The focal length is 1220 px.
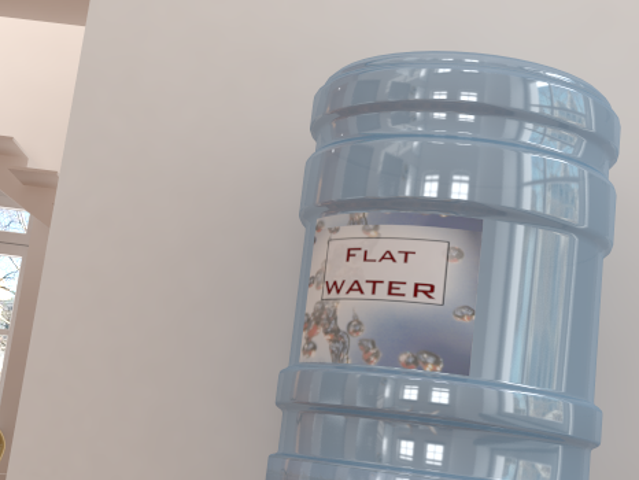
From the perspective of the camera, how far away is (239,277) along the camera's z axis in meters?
1.73

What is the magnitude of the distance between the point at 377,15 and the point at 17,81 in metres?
6.99

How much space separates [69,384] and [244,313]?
0.26 m

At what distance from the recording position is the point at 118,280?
67.8 inches

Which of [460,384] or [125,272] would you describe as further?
[125,272]

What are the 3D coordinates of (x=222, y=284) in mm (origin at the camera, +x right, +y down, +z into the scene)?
(-137, 63, 1723)

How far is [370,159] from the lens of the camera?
4.42ft

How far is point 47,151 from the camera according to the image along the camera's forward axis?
327 inches

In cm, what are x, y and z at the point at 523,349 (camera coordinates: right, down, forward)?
(21, 11, 130)

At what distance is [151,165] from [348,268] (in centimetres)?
51

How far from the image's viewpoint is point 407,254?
1311mm

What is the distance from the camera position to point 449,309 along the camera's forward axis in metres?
1.29

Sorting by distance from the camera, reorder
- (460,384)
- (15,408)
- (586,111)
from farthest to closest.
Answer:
(15,408) > (586,111) > (460,384)

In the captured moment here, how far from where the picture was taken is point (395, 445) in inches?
50.1

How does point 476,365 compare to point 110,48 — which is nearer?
point 476,365

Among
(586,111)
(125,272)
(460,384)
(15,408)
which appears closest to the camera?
(460,384)

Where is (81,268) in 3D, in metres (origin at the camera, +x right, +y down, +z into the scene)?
(-0.34, 0.04, 1.72)

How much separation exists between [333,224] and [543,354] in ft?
0.89

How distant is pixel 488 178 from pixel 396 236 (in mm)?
116

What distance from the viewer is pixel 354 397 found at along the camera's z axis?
1292 millimetres

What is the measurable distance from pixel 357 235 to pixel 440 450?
0.25 metres

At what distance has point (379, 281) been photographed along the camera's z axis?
4.32ft

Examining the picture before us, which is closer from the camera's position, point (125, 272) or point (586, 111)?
point (586, 111)
